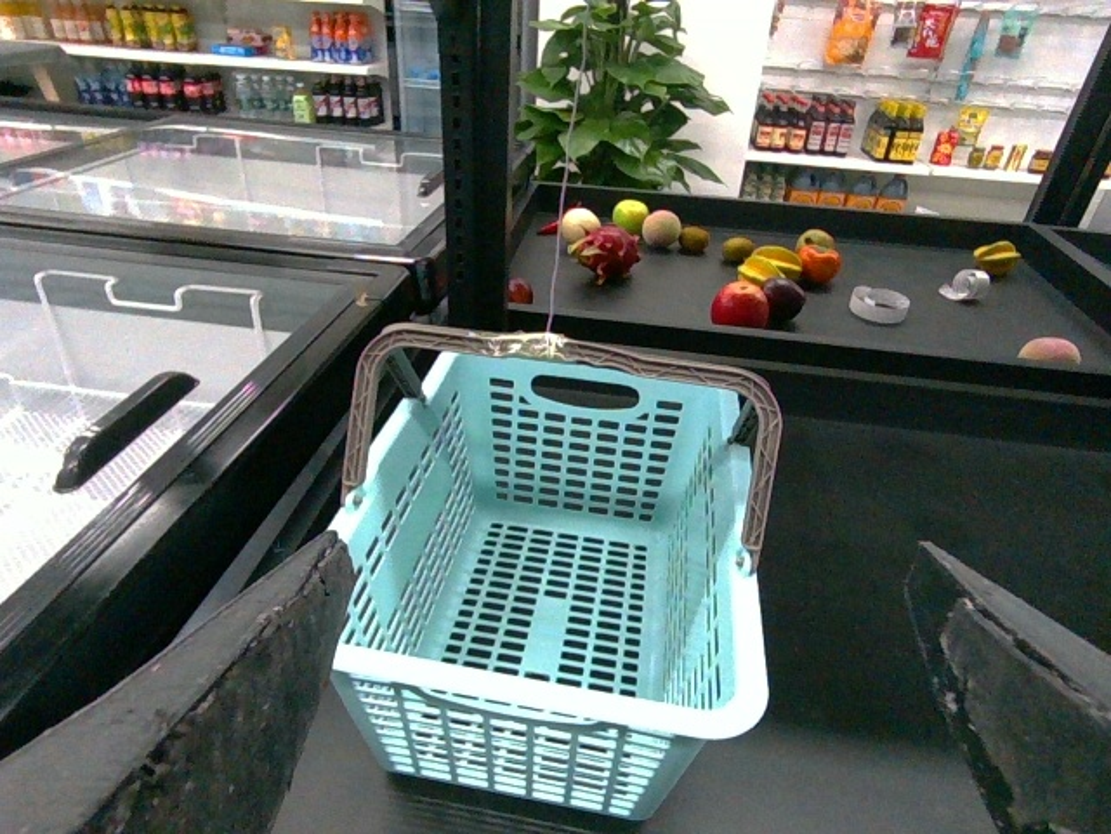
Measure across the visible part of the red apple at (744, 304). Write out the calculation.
True size ≈ 9.1 cm
Endpoints: (715, 302), (768, 306)
Size in the image = √((768 - 715)² + (306 - 302)²) = 53 px
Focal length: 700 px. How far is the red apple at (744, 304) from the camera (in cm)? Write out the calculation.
Depth = focal length × true size / size in the image = 700 × 9.1 / 53 = 120.2 cm
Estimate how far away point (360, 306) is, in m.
0.866
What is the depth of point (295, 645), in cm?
8.5
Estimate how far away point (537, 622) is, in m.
0.655
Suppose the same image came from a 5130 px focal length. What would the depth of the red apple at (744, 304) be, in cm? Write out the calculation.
Depth = focal length × true size / size in the image = 5130 × 9.1 / 53 = 880.8 cm
